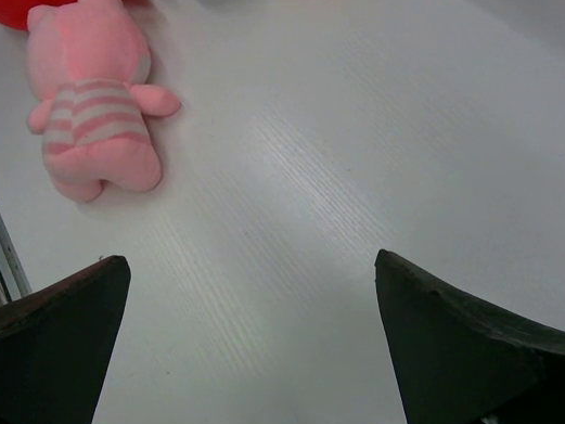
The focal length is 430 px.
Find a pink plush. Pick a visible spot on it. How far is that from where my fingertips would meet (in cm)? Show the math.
Where the fingertips would meet: pixel (250, 263), depth ≈ 14.9 cm
Pink plush: pixel (88, 55), depth ≈ 35.6 cm
Forward = object depth − fingertip depth = 35.6 − 14.9 = 20.7 cm
Right of the fingertips ≈ -14.3 cm
Down from the fingertips ≈ -14.7 cm
Total distance = √(forward² + right² + down²) = √(20.7² + (-14.3)² + (-14.7)²) = 29.1 cm
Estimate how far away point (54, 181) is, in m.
0.363
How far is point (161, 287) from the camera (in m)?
0.348
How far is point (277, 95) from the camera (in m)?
0.369
